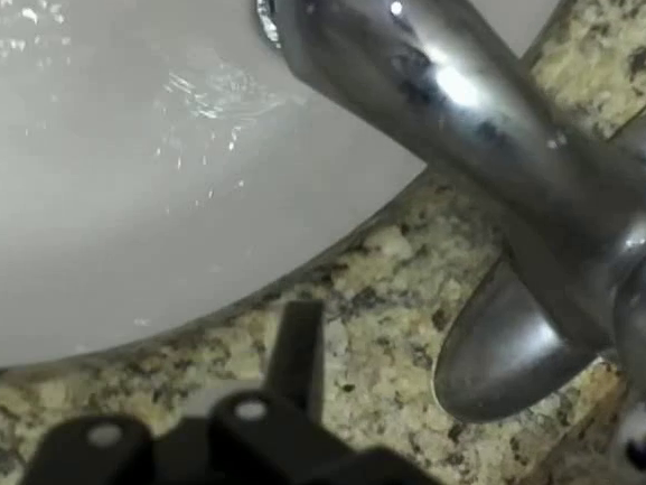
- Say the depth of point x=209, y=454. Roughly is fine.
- roughly 11 cm
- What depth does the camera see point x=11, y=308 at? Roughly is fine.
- roughly 29 cm
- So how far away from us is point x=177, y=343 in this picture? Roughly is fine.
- roughly 28 cm
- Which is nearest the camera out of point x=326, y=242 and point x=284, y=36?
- point x=284, y=36
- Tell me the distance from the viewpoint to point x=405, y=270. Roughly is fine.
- roughly 28 cm
